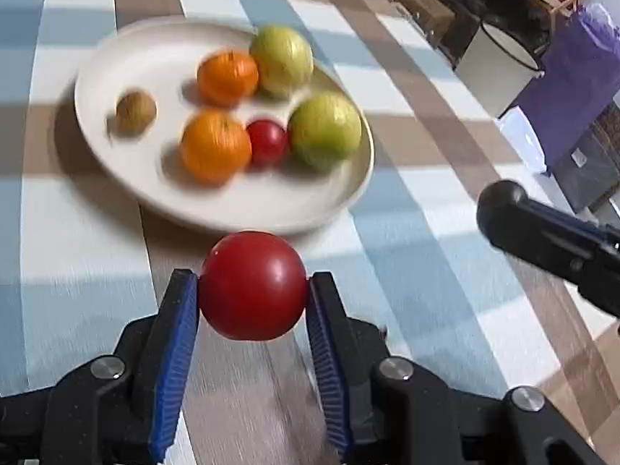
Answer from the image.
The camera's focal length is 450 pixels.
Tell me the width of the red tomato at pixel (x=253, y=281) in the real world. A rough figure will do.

About 3 cm.

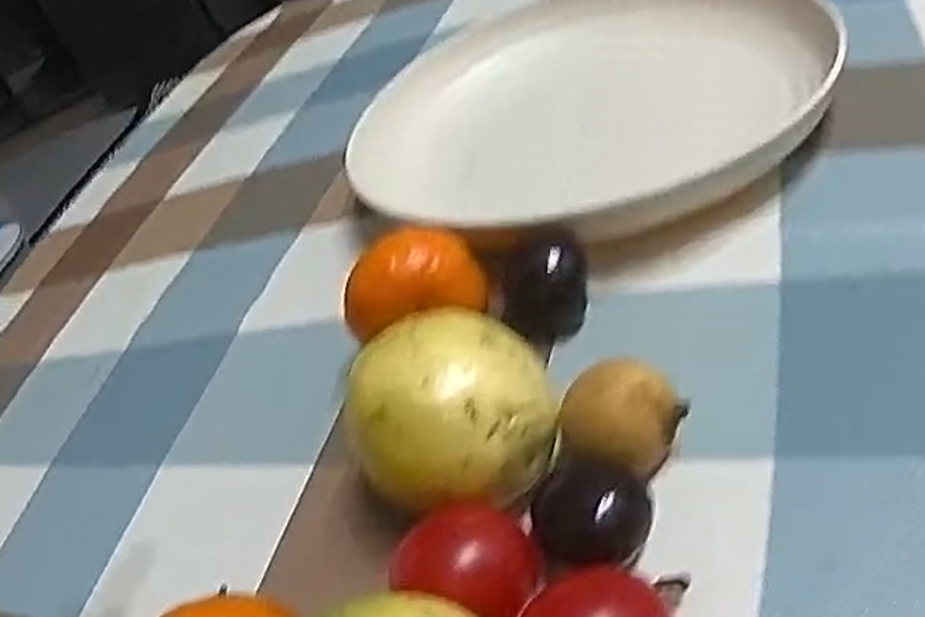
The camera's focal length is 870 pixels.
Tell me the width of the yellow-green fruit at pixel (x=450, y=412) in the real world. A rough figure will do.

About 5 cm.

